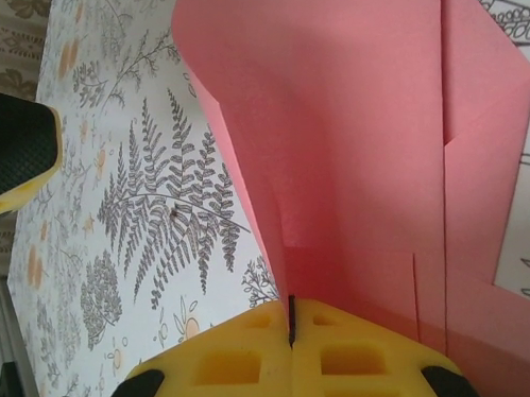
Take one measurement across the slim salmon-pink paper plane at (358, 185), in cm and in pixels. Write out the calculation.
Physical size ≈ 6.3 cm
Endpoints: (254, 228), (528, 116)
Apparent size = √((528 - 254)² + (228 - 116)²) = 296 px
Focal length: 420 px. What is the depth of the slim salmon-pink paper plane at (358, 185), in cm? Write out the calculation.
Distance = focal length × physical size / apparent size = 420 × 6.3 / 296 = 8.9 cm
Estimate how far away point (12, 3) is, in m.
0.564
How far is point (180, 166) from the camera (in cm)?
17.7
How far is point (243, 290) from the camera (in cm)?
13.1
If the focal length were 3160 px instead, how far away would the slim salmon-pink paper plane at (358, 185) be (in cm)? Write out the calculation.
Distance = focal length × physical size / apparent size = 3160 × 6.3 / 296 = 67.3 cm
